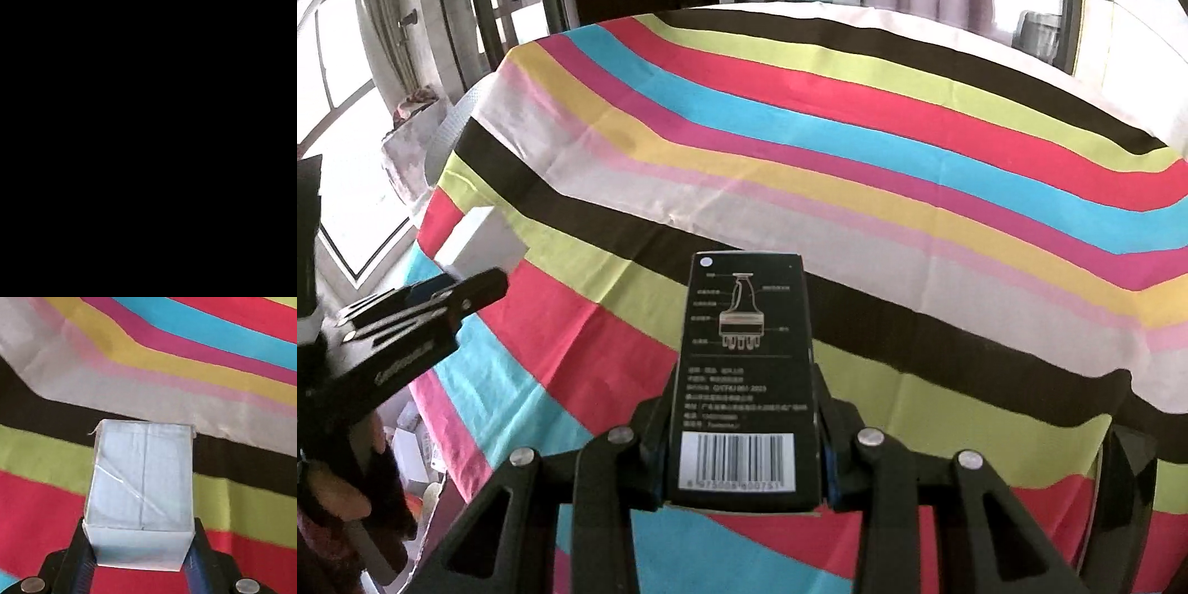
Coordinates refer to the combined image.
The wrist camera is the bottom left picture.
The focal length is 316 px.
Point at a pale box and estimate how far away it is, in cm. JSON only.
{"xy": [141, 494], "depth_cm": 9.6}
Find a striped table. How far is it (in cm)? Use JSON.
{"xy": [245, 335], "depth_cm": 38.7}
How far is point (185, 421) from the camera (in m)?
0.257
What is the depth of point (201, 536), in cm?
10.1
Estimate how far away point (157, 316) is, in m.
0.381
